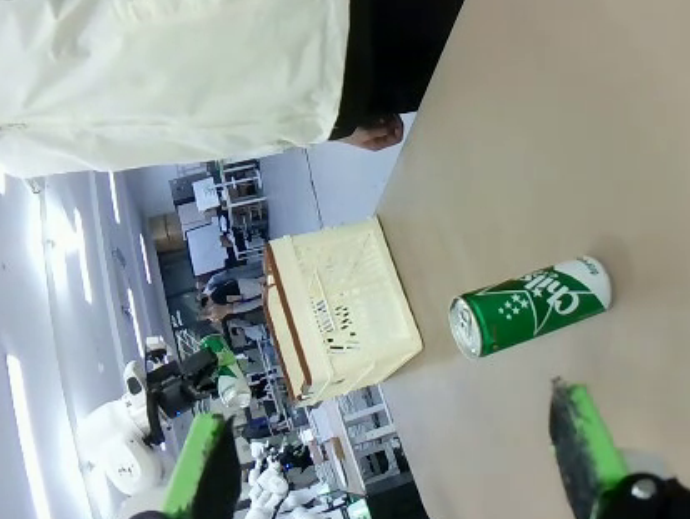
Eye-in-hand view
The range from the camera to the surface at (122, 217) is 541.2 cm.
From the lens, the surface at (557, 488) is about 65.2 cm away.
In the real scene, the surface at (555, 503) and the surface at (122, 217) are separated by 534.0 cm, point to point.
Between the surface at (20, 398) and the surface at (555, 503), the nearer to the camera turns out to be the surface at (555, 503).
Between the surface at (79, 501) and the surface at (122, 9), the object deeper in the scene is the surface at (79, 501).
